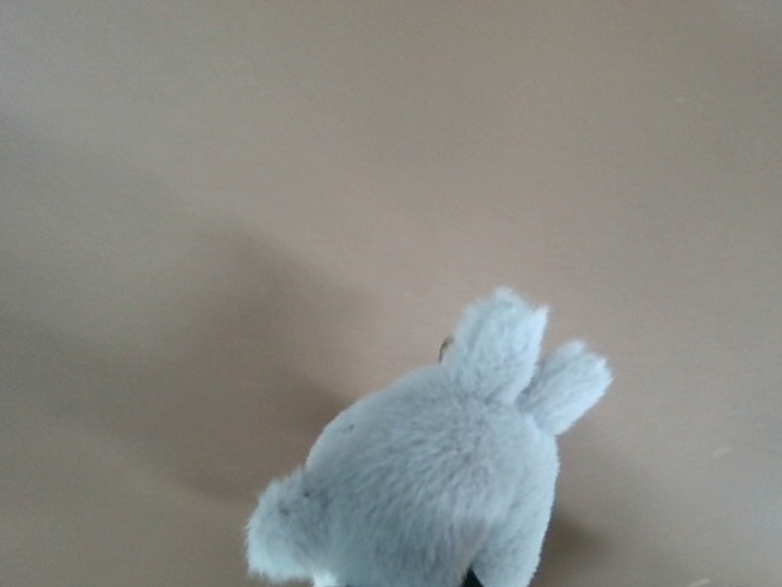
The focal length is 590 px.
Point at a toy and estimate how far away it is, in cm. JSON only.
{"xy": [424, 486], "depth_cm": 12.8}
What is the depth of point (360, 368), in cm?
27.3
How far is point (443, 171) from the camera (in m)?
0.27
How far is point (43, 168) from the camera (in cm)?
22.4
